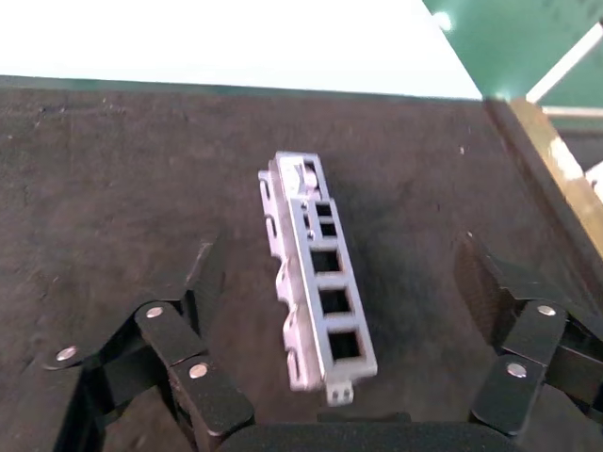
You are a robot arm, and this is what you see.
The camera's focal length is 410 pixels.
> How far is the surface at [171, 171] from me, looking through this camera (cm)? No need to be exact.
23 centimeters.
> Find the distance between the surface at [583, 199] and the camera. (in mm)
329 millimeters.
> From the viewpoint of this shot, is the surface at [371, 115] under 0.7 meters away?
yes
